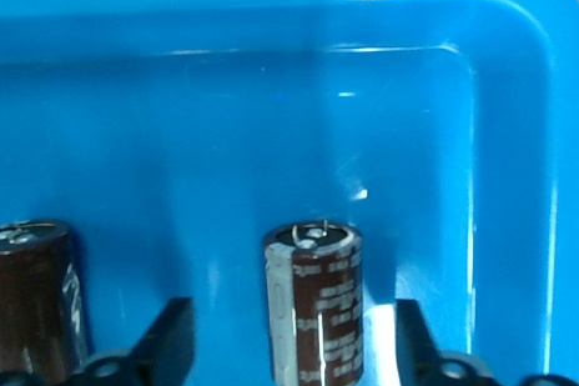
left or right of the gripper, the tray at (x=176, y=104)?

left

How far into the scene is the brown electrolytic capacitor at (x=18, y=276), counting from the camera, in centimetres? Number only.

13.4

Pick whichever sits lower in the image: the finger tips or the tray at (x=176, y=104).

the finger tips

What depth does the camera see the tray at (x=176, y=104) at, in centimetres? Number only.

15.2

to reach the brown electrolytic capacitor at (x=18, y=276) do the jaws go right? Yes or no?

no

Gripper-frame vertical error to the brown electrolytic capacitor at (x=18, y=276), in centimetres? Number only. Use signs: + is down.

-3.1

